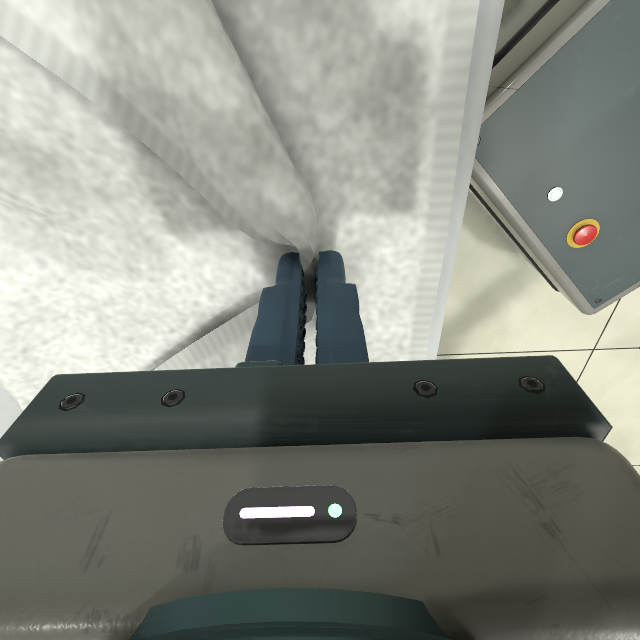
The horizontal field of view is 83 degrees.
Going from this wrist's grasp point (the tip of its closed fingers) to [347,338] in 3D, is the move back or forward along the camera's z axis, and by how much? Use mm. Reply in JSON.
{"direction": "back", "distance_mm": 57}

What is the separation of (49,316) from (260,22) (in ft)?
0.578

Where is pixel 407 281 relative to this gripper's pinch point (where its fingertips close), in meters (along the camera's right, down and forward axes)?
(0.050, 0.001, 0.030)

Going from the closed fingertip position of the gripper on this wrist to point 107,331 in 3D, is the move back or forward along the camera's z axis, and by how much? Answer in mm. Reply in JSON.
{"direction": "forward", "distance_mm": 43}

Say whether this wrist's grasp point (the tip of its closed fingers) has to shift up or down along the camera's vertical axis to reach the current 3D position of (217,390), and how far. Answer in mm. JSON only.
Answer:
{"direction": "down", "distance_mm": 36}

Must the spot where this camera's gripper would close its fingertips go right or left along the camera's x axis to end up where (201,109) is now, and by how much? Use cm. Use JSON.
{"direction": "left", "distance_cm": 3.8}

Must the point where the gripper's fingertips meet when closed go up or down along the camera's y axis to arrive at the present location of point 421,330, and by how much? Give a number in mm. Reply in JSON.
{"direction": "down", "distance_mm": 28}

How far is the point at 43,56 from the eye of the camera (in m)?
0.126

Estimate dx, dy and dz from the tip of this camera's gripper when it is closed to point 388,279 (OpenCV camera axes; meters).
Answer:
(0.040, 0.000, 0.030)

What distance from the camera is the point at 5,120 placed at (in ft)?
0.470

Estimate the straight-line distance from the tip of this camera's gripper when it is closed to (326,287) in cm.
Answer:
3.4

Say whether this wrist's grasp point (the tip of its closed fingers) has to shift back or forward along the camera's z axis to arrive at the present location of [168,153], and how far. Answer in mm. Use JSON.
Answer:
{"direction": "back", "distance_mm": 21}

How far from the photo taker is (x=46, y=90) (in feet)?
0.452

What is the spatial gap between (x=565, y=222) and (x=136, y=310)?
2.018ft

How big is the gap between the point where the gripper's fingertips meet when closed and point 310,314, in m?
0.020

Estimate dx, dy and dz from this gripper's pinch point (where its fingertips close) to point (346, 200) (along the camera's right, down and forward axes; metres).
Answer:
(0.016, -0.034, 0.006)

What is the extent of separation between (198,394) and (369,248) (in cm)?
12.9

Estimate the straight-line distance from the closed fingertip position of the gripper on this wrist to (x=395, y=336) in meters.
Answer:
0.078

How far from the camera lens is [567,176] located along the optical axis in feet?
1.696

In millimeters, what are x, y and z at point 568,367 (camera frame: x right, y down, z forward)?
(747, 143, 1087)
